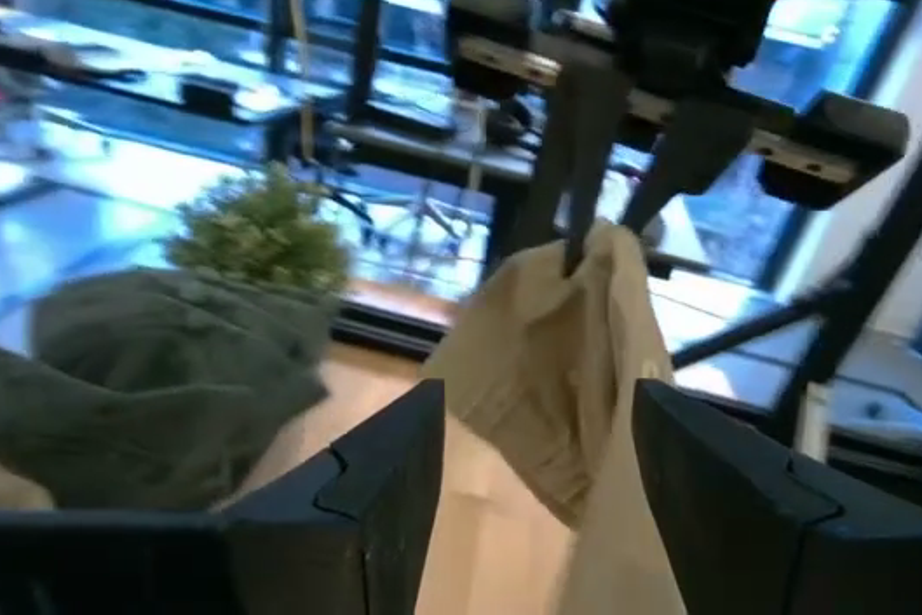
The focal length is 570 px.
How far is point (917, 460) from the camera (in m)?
0.714
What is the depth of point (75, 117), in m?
3.310
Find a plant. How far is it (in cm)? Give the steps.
Pixel: (253, 237)
Endpoints: (178, 213), (339, 233)
Span in the image = √((339 − 178)² + (233 − 213)²) = 162 px
True span ≈ 15.4 cm
Distance = focal length × true span ÷ span in the image = 570 × 15.4 ÷ 162 = 54.2 cm
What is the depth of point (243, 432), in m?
0.369
